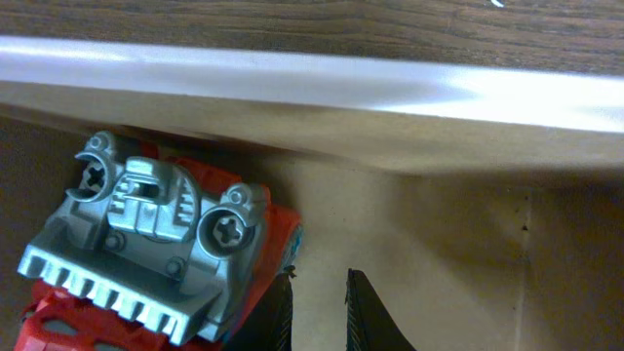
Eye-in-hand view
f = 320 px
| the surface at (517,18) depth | 13cm |
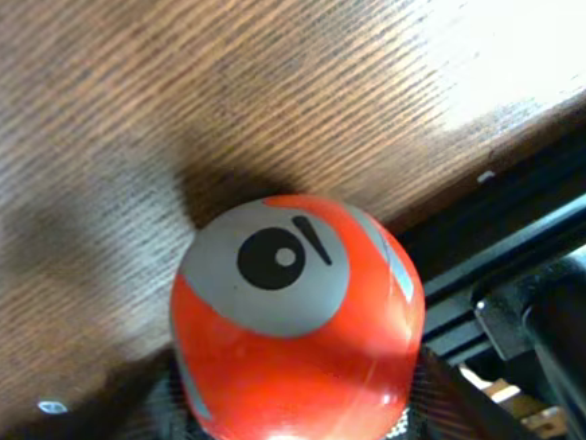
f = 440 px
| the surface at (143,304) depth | 13cm |
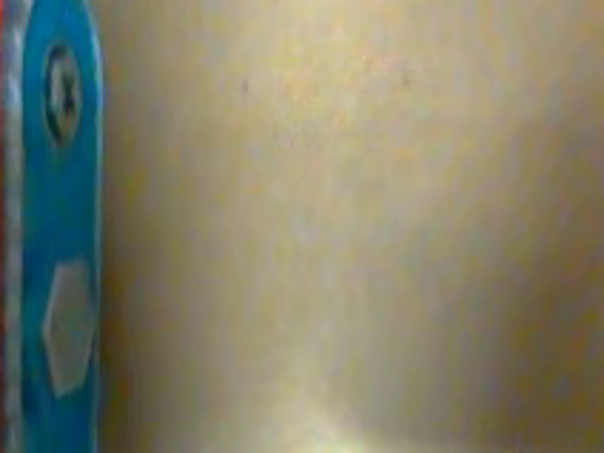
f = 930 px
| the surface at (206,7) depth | 12cm |
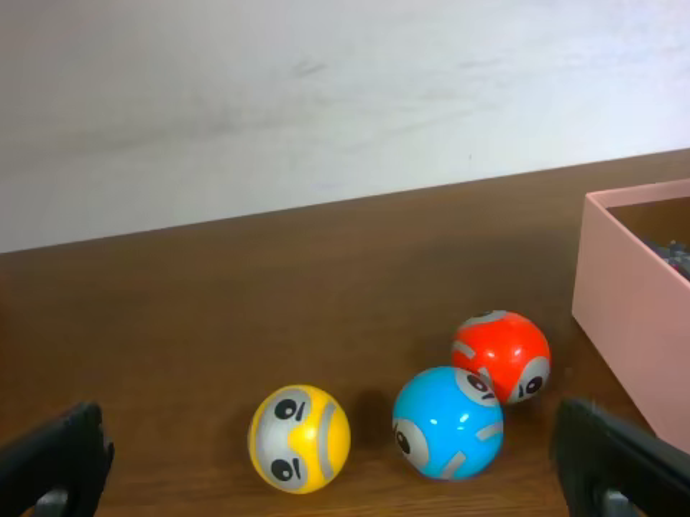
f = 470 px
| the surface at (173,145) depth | 60cm |
